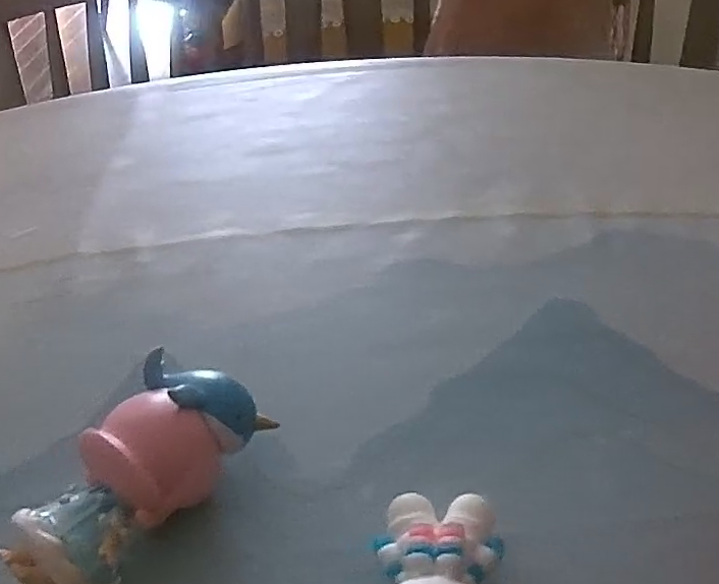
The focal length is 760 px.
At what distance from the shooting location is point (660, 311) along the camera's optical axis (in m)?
0.24

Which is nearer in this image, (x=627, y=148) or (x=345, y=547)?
(x=345, y=547)

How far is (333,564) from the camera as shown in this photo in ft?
0.56

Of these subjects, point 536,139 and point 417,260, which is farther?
point 536,139

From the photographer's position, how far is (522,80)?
1.288 feet

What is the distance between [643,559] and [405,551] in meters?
0.06

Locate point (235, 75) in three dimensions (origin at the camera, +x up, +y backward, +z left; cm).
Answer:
(12.5, -42.0, 7.2)

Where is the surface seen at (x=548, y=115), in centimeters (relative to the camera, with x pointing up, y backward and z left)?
(8.9, -35.8, -8.9)

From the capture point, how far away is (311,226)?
0.29 metres

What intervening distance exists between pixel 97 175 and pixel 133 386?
15.2 centimetres

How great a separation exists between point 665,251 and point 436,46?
62.2cm

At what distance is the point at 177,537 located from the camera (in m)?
0.18

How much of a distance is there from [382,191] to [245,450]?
0.448ft

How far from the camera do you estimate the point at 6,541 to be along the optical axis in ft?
0.60

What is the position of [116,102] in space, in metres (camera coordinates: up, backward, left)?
(0.112, -0.410, 0.138)

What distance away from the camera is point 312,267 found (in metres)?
0.27

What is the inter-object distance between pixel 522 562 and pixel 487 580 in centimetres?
1.0

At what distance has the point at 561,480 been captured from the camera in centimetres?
18.5

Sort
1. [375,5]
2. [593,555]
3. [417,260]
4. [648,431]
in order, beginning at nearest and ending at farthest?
[593,555] < [648,431] < [417,260] < [375,5]

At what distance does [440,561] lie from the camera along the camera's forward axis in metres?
0.14

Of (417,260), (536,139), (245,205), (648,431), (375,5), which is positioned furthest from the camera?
(375,5)

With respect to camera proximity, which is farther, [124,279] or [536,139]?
[536,139]

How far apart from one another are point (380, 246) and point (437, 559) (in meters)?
0.15
